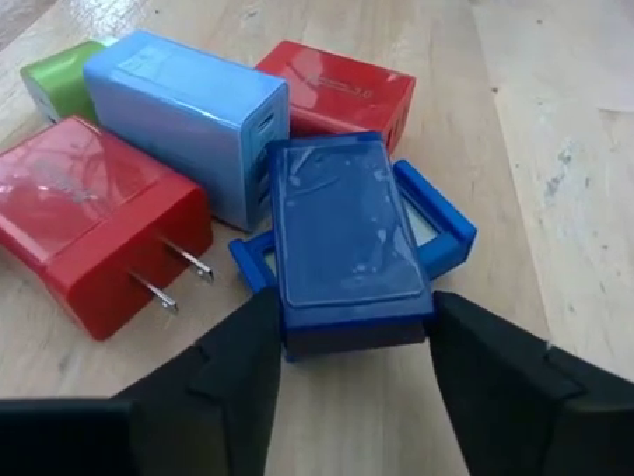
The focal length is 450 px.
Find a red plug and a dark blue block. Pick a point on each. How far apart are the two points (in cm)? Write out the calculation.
Red plug: at (72, 206), depth ≈ 12.0 cm
Dark blue block: at (343, 234), depth ≈ 11.2 cm
Difference across the image ≈ 7.2 cm
Depth difference = 12.0 - 11.2 = 0.8 cm
Total distance = √(difference across the image² + depth difference²) = √(7.2² + 0.8²) = 7.2 cm
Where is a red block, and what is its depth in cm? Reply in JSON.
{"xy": [336, 93], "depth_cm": 15.8}
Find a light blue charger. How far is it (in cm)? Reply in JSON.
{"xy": [189, 115], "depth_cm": 12.2}
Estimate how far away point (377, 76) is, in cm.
16.6
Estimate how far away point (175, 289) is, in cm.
13.5
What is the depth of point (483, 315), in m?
0.087
